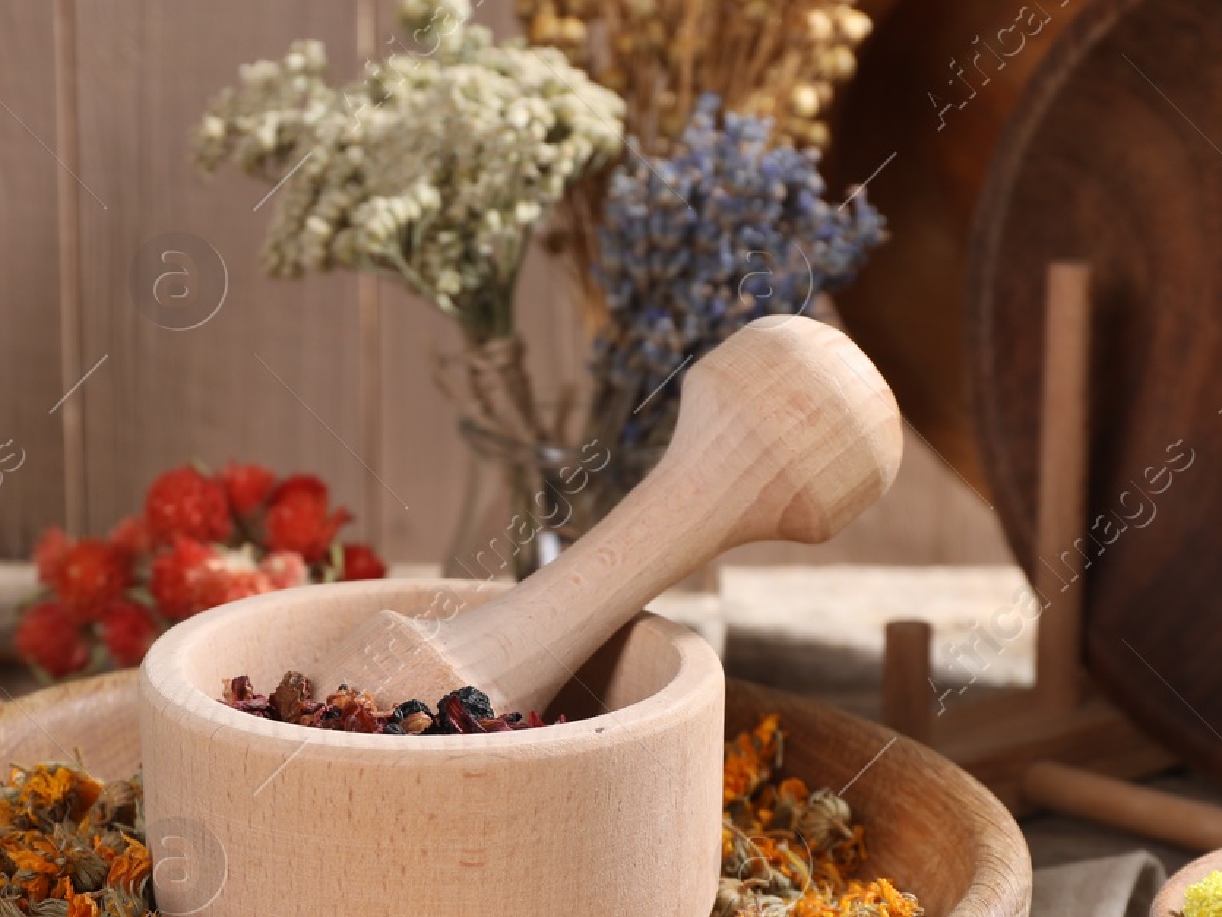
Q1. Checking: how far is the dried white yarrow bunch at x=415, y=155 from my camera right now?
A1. 75.9 centimetres

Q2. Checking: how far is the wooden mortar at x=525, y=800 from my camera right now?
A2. 57.3 centimetres

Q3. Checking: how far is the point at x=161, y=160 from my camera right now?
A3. 92.0 centimetres

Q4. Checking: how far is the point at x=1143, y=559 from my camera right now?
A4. 79.3 centimetres

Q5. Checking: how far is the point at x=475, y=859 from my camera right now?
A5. 57.3 centimetres

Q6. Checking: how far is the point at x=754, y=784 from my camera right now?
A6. 67.9 centimetres

